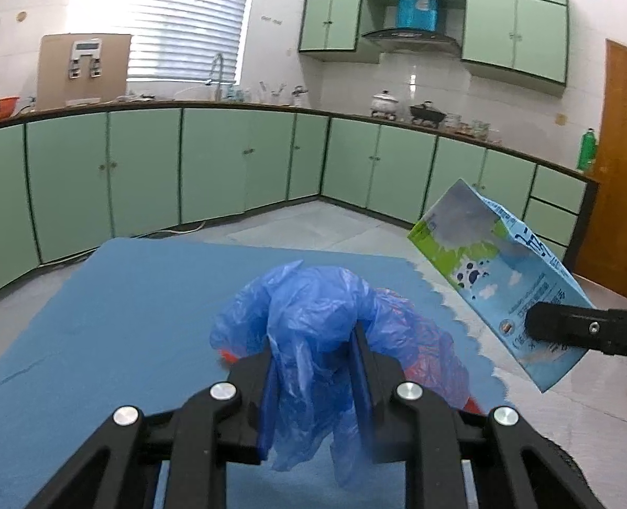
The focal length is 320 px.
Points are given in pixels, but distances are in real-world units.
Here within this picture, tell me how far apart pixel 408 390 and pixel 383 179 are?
239.8cm

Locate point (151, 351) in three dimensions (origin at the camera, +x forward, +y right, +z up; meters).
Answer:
(0.291, -0.167, -0.100)

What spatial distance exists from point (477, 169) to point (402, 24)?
138.1 cm

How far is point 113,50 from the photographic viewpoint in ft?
3.877

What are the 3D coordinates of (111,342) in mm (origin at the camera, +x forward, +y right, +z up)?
(288, -217, -95)

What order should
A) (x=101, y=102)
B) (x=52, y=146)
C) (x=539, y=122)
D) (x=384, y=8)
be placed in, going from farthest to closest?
(x=384, y=8) → (x=539, y=122) → (x=101, y=102) → (x=52, y=146)

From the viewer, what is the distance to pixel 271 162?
215.5cm

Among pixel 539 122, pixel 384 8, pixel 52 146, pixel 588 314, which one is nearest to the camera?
pixel 588 314

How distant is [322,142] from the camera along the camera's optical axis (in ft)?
8.279

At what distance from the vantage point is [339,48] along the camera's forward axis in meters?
2.320

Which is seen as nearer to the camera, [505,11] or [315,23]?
[505,11]

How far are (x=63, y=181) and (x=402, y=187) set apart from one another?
6.988 feet

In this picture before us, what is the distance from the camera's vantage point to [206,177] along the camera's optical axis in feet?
5.817

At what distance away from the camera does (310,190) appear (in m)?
2.621

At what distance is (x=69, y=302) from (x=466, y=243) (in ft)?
1.446

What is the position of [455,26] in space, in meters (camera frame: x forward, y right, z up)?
(2.016, 1.194, 1.922)

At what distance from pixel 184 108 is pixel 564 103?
8.729ft

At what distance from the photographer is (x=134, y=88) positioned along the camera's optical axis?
1577 millimetres

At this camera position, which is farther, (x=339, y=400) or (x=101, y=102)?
(x=101, y=102)

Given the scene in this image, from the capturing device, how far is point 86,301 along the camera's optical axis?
0.338 metres

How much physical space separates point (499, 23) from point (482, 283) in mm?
2411

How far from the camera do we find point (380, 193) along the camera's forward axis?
7.830ft

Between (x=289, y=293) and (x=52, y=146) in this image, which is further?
(x=52, y=146)
